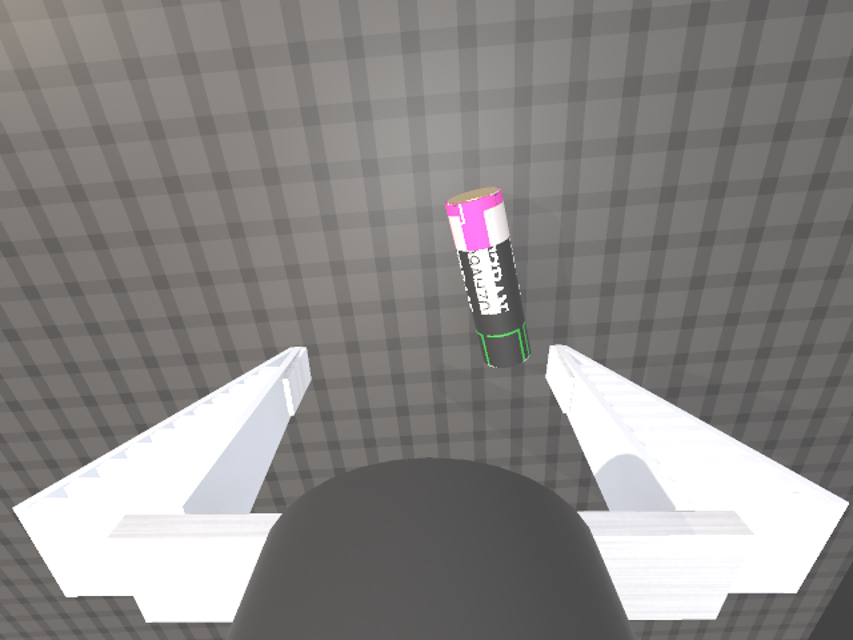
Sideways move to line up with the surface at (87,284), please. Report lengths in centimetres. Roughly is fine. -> 15 centimetres left
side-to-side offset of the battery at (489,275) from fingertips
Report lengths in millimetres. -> 23 millimetres right
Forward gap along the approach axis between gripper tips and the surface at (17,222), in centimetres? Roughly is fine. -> 3 centimetres
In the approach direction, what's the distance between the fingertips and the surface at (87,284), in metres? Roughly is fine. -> 0.03 metres
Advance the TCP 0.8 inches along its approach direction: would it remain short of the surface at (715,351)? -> yes
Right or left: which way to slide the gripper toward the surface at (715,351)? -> right
